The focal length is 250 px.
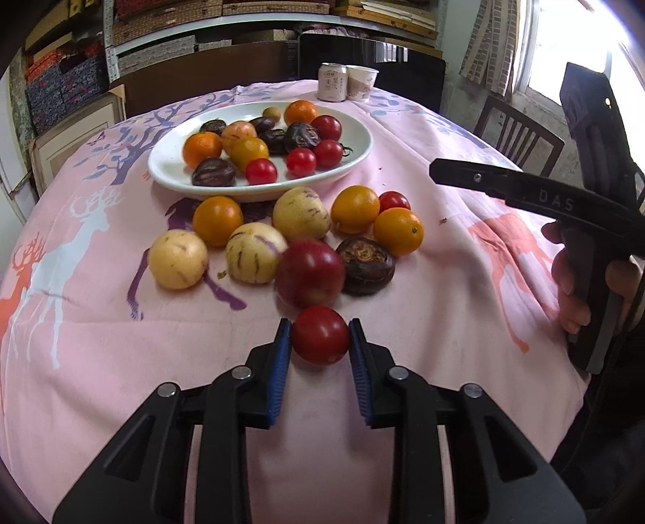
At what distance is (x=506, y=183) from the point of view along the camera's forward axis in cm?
9.9

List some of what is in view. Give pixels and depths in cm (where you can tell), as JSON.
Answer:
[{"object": "oval white ceramic plate", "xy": [169, 171]}, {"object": "small round red tomato", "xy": [321, 335], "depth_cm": 10.8}]

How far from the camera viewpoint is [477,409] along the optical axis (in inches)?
2.07

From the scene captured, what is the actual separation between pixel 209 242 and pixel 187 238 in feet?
0.070

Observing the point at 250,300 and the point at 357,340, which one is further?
the point at 250,300

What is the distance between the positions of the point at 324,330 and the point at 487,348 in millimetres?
111

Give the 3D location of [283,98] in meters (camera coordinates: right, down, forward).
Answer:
(-0.079, -0.365, 0.451)

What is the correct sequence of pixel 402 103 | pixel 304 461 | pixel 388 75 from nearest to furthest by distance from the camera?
1. pixel 304 461
2. pixel 402 103
3. pixel 388 75

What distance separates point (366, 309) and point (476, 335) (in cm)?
7.7

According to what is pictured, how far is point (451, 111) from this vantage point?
1273 mm

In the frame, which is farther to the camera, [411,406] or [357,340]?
[357,340]

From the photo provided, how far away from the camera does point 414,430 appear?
0.050 m

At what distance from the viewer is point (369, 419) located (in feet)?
0.205

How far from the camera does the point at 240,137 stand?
21.9cm

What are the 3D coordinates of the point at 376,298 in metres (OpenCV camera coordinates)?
(0.037, 0.021, 0.157)

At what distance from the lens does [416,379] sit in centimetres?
7.1

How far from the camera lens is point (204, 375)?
0.386ft

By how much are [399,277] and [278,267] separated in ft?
0.284
